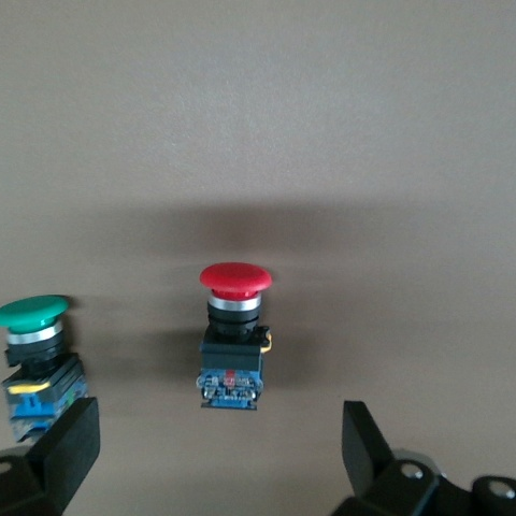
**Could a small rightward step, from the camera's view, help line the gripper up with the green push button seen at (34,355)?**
no

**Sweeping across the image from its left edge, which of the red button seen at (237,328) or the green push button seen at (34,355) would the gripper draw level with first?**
the green push button

